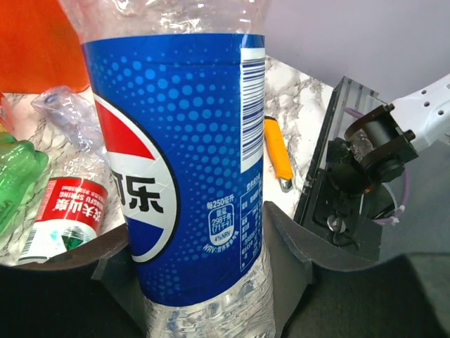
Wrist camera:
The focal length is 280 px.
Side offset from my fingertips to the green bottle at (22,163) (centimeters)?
Approximately 22.0 cm left.
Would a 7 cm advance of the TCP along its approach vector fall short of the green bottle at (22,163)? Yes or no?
Yes.
